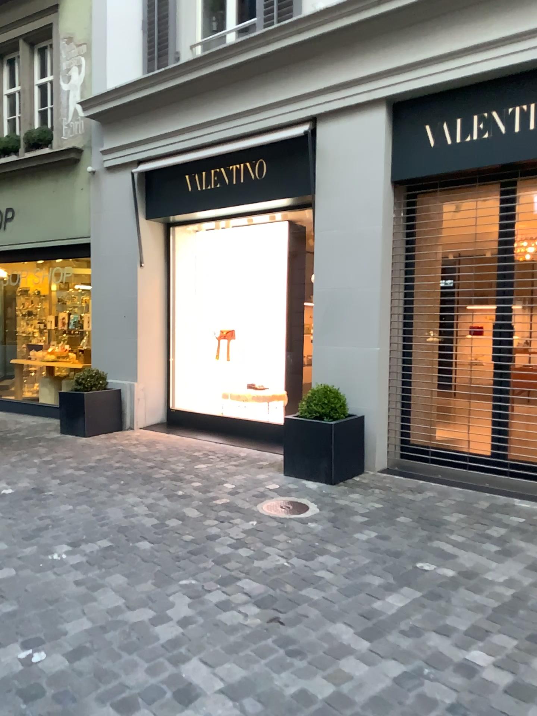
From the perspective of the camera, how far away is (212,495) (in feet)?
14.4

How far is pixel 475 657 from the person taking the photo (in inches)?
90.4

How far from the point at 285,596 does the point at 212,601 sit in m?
0.34

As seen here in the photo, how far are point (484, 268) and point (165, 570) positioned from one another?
3.30m

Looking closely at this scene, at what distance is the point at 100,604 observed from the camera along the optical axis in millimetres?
2727

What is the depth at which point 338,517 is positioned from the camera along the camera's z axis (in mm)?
3895

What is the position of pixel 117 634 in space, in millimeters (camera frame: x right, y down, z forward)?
(-624, 1186, 2465)

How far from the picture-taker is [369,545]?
11.2ft

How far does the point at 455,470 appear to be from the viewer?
189 inches

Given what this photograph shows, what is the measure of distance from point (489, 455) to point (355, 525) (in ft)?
5.23

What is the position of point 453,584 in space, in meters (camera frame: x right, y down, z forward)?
(0.91, 1.15, 2.90)

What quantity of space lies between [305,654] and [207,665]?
0.38 meters

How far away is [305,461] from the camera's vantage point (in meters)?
4.88

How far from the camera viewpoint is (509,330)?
4.52 metres

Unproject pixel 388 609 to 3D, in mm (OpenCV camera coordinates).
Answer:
(545, 1166, 2660)

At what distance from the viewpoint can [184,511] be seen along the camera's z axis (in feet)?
13.2
